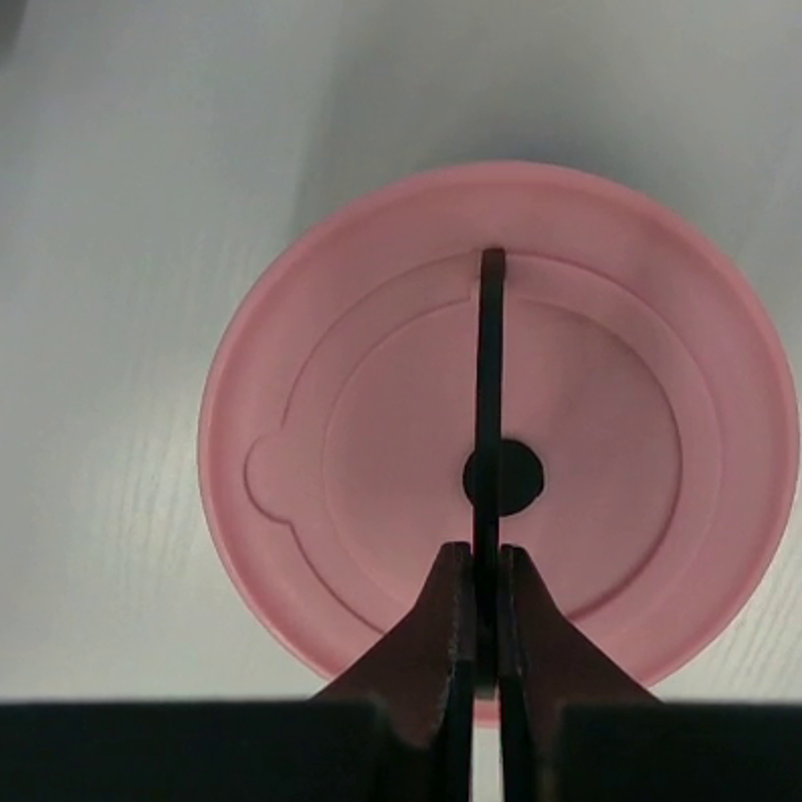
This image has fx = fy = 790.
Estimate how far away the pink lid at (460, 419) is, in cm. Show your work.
Real span ≈ 11.8 cm
Edge pixels: (203, 414), (796, 426)
Apparent span = sqrt((796 - 203)^2 + (426 - 414)^2) = 593 px
Distance = focal length * real span / apparent span = 790 * 11.8 / 593 = 15.7 cm
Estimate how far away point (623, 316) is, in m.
0.152
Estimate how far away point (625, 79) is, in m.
0.213
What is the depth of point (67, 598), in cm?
26.7
